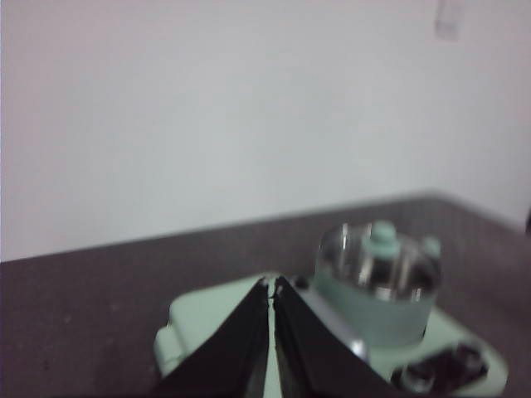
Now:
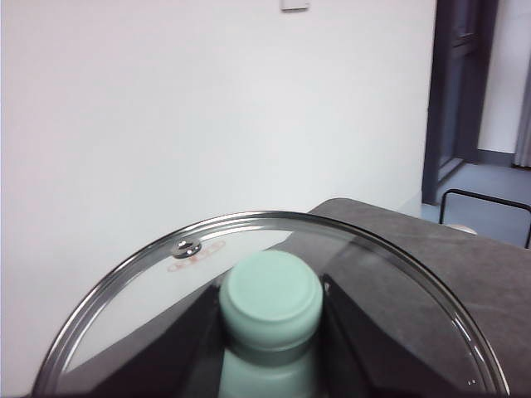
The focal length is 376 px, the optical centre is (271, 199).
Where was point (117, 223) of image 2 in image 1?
[271, 140]
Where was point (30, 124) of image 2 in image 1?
[247, 54]
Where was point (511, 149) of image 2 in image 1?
out of view
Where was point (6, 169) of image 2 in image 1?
[226, 78]
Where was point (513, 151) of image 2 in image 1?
out of view
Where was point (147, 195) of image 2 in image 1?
[295, 128]
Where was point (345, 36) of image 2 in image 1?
[483, 52]
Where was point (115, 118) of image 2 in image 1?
[294, 66]
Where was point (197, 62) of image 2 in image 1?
[357, 42]
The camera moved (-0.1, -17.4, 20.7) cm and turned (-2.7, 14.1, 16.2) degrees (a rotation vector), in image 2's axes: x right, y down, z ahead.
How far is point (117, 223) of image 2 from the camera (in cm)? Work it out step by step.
In image 1: (271, 140)
Lens distortion: small
Corrected for the turn = (271, 140) rotated by (2.7, -14.1, -16.2) degrees = (157, 135)
Shift in y = 135 - 223 = -88 px
Pixels from centre = 135 - 199 = -64 px
Depth = (focal length * move down - pixels from centre * move ahead) / shift = (376 * (-17.4) - (-64) * 20.7) / (-88) = (-6542.4 - (-1324.8)) / (-88) = -5217.6 / (-88) = 59.3 cm
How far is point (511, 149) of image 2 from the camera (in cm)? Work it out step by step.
In image 1: out of view, so can't triangulate
Depth: about 307.4 cm
